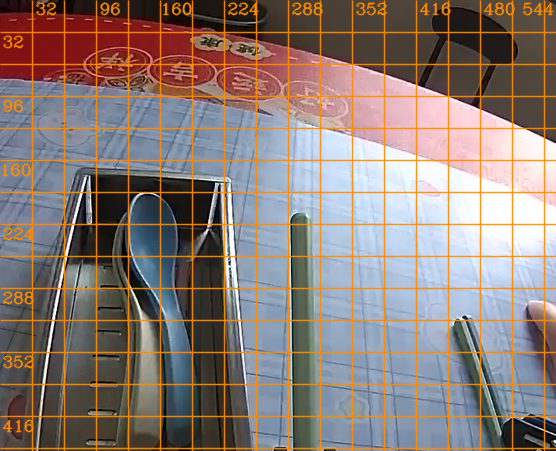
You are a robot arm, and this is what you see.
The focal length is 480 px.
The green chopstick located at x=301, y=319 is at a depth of 14.1 centimeters.
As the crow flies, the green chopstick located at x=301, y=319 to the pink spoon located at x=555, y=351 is 26.7 centimeters.
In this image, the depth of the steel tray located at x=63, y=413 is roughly 20.6 centimeters.
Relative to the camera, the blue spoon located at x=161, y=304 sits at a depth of 23.5 centimeters.
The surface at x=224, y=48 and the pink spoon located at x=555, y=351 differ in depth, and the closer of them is the pink spoon located at x=555, y=351.
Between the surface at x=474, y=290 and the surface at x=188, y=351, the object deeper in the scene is the surface at x=474, y=290.
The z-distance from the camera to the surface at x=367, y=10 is 121.3 centimeters.
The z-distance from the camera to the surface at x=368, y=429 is 23.9 centimeters.
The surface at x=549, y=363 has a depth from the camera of 31.1 centimeters.
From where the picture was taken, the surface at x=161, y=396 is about 20.5 centimeters away.
